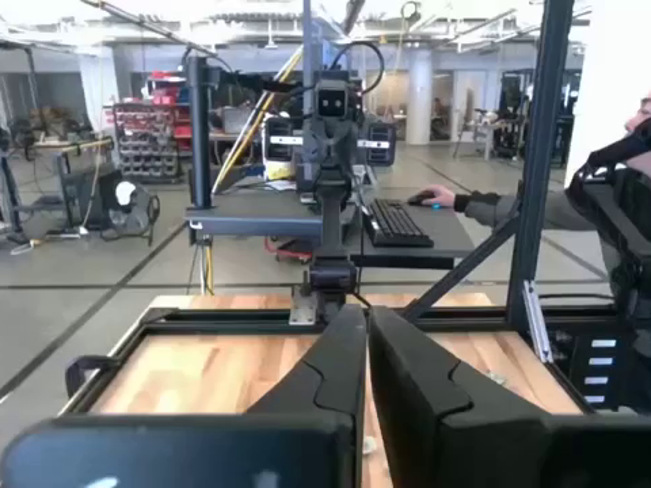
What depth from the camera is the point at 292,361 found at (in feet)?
2.116

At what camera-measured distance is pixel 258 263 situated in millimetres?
2942

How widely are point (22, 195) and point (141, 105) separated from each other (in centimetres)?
131.6

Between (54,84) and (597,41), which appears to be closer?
(597,41)

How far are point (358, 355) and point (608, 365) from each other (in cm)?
93.0

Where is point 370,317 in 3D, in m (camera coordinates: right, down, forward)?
(0.010, 0.017, 0.099)

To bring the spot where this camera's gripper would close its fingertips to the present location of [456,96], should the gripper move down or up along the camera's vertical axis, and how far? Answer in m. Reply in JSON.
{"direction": "up", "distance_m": 1.388}

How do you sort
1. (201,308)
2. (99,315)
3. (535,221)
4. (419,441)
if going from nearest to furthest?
(419,441) → (535,221) → (201,308) → (99,315)

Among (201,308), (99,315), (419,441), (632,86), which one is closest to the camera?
(419,441)

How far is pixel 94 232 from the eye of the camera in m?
3.464

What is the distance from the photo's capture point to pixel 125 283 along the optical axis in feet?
8.832

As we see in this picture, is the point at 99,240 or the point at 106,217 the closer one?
the point at 99,240

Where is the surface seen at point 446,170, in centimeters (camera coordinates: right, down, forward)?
(97.9, -59.5, 354.6)

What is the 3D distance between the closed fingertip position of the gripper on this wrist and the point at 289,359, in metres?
0.563

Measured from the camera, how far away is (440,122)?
13.838 ft

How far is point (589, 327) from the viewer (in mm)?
788

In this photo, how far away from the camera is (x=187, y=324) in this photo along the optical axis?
73.0 cm

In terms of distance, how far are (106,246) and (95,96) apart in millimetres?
1723

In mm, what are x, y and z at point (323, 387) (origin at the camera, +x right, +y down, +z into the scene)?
(0, 21, 65)

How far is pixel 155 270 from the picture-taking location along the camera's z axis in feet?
9.344

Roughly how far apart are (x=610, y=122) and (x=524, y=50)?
132.8 centimetres

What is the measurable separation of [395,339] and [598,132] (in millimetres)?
3738

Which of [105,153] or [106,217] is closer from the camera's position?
[106,217]

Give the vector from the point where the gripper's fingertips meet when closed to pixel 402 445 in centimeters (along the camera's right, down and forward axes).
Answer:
(0.3, 1.5, -3.4)

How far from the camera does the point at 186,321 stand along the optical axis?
744mm

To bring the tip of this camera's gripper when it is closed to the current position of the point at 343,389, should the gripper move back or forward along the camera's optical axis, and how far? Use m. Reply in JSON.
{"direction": "back", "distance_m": 0.045}

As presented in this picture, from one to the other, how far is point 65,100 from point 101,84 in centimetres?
35.2
